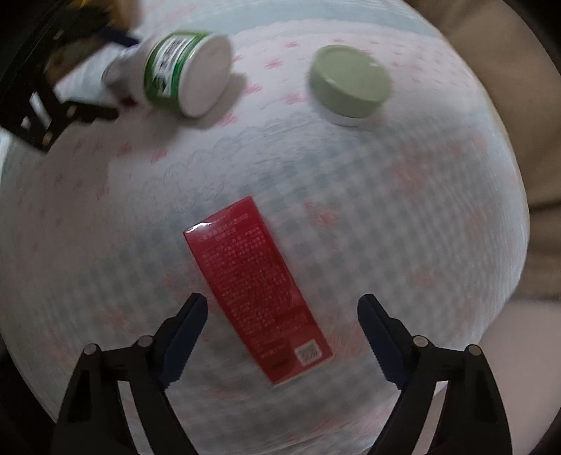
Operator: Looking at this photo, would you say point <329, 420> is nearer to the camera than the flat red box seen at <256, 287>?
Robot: No
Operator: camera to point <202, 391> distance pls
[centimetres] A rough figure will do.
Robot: Roughly 13 centimetres
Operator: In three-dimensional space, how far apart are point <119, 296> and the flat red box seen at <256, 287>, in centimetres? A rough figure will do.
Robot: Roughly 12 centimetres
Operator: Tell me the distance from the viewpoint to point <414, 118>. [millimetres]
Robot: Roughly 177 millimetres
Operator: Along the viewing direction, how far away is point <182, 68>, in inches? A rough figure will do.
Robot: Roughly 3 inches
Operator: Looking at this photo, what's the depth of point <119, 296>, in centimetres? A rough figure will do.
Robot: Roughly 13 centimetres
